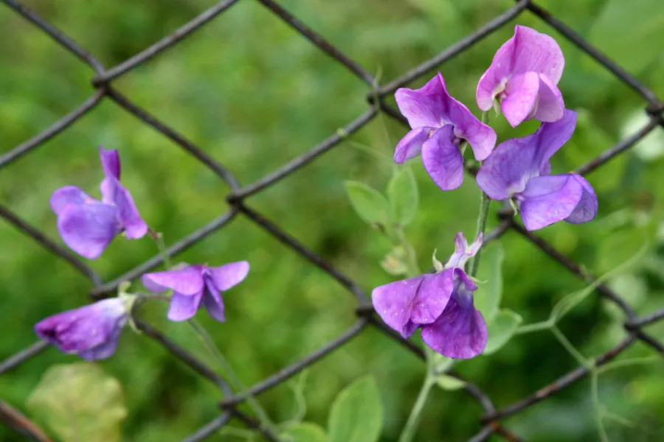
> what's the real distance the flower petal located at (x=524, y=158) to the flower cluster located at (x=496, y=178)
Around 0.4 inches, point to point.
> Using depth, how far is the pink petal located at (x=443, y=159) from the thin stem located at (x=481, y=216)?
Just about 1.0 inches.
> Depth of the flower cluster located at (x=496, y=178) from the viewer?
The camera is 13.2 inches from the flower cluster located at (x=496, y=178).
> Tell me the distance from the viewpoint to the pink petal located at (x=443, y=159).
Close to 13.0 inches.
> Using depth, how far is pixel (x=415, y=313) from pixel (x=455, y=174)?
Roughly 1.6 inches in a straight line.
> I'd like the distance from the camera to the purple flower located at (x=437, y=306).
That's 13.0 inches.
> What's the distance from my viewpoint to pixel (x=538, y=82)?
It's about 12.7 inches away.
> Find the depth of pixel (x=495, y=79).
Estimated at 13.3 inches.
